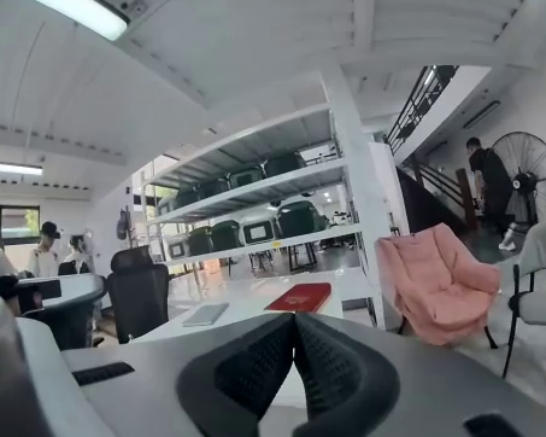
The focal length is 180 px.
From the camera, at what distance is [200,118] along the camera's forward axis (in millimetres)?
2319

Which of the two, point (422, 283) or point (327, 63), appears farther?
point (327, 63)

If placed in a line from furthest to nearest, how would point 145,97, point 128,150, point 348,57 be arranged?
point 128,150
point 145,97
point 348,57

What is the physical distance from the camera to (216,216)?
218.3 centimetres

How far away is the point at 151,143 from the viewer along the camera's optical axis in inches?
106.23

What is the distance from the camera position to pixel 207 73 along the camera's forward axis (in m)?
1.780

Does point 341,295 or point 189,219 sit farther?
point 189,219

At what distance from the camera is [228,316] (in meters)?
0.779

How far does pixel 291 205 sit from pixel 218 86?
1.887 meters

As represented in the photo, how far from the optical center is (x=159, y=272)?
1.182 metres

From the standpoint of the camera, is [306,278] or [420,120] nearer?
[306,278]

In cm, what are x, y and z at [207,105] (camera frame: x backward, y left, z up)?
(-220.1, 89.5, 150.7)

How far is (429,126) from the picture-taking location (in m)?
3.307

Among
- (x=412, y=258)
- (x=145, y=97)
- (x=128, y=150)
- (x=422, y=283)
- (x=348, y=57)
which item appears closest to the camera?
(x=422, y=283)

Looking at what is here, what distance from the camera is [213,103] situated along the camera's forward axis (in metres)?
2.191

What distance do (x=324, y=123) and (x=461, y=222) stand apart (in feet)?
14.472

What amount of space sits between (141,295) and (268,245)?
0.978 m

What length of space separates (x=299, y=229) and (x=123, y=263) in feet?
4.429

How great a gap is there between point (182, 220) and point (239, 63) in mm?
1897

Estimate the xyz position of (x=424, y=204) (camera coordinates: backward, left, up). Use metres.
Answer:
(-3.986, -4.081, 0.397)

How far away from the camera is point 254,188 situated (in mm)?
1326

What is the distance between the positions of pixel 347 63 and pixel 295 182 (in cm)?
152.9

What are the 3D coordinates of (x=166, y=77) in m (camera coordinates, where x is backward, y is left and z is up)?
(-1.540, 1.149, 1.473)
